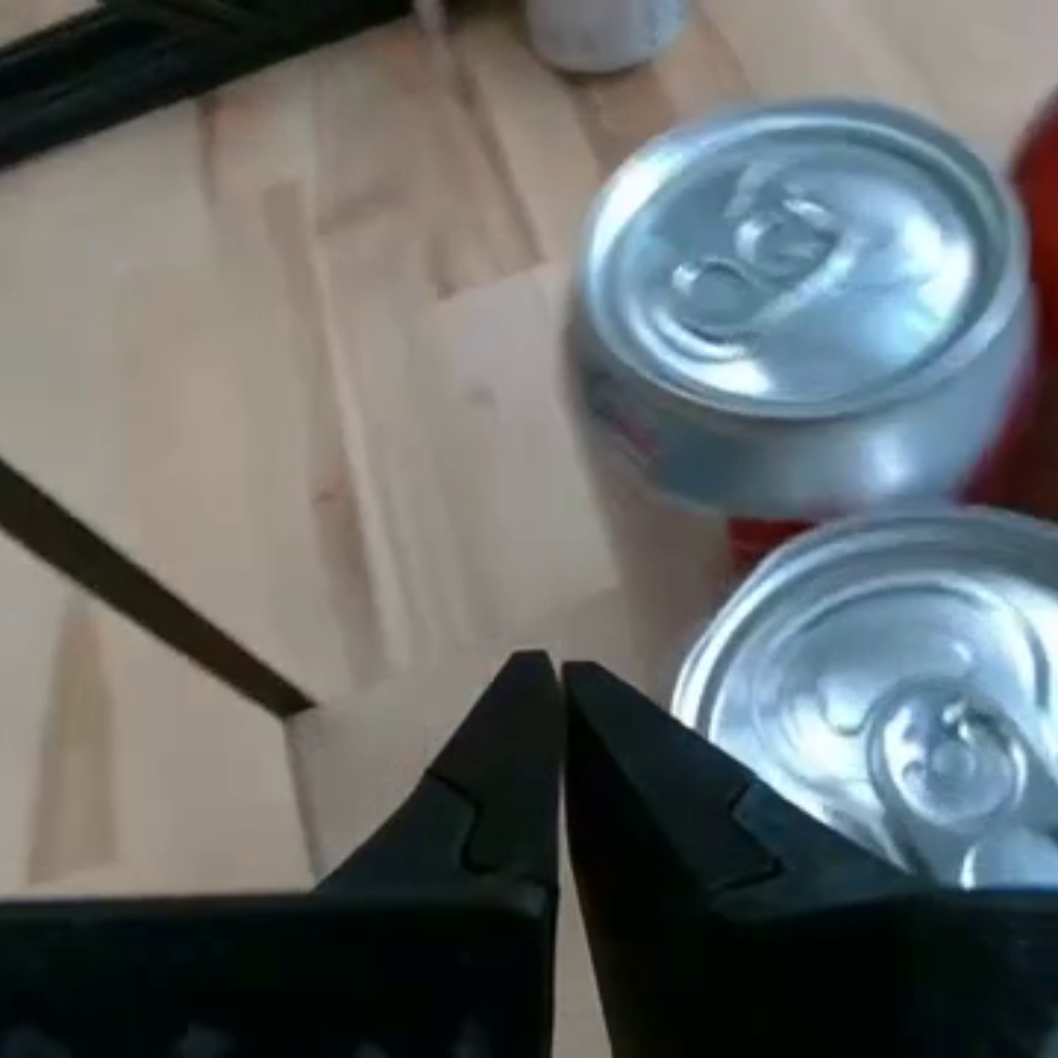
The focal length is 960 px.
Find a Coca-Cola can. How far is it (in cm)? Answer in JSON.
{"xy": [800, 327], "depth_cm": 11.7}
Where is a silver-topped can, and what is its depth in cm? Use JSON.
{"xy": [950, 674], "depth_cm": 9.3}
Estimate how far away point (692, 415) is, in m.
0.118
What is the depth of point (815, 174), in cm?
12.6
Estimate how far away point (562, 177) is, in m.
0.376
